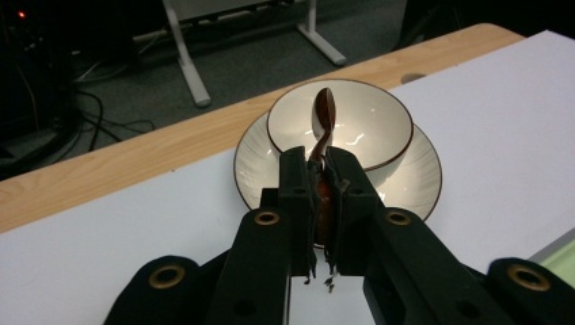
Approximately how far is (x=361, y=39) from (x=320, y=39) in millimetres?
242

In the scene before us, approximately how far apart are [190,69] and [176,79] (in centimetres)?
9.4

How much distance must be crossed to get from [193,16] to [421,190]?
1.570 metres

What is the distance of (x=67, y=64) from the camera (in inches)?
59.74

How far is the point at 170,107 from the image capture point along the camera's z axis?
1373 millimetres

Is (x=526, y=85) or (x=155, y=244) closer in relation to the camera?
(x=155, y=244)

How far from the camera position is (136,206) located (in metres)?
0.272

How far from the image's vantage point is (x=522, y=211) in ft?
0.831

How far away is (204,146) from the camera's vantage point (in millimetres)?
349

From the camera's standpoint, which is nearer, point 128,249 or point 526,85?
point 128,249

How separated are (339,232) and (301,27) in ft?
6.114

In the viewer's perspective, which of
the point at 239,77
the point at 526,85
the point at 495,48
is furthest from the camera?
the point at 239,77

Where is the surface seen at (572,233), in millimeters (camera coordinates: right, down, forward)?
(232, 58, 236)

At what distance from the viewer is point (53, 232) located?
0.257m

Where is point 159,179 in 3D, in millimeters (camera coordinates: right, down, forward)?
(-127, 17, 293)

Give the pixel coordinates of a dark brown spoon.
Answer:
(323,117)

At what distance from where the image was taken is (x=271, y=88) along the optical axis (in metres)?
1.424

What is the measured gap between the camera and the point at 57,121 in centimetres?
124.3
